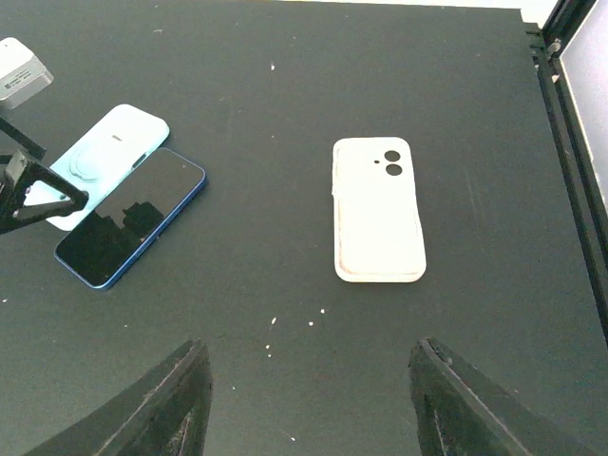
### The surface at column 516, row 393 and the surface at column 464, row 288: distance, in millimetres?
84 millimetres

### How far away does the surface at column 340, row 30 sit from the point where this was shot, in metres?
0.475 metres

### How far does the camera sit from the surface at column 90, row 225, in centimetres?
34.6 centimetres

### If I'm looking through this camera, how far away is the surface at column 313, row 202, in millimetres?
353 millimetres

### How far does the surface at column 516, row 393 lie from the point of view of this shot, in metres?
0.267 metres

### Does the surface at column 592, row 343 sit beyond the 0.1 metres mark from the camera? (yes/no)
Yes

